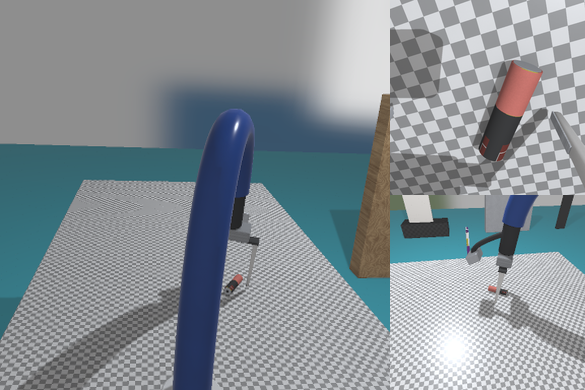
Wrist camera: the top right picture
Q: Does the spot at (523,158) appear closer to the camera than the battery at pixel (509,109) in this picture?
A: No
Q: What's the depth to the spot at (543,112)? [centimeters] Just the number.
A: 14.3
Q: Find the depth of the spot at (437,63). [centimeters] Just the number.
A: 12.8
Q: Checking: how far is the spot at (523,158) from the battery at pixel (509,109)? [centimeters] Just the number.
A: 5.7
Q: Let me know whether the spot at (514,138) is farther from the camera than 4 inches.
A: Yes
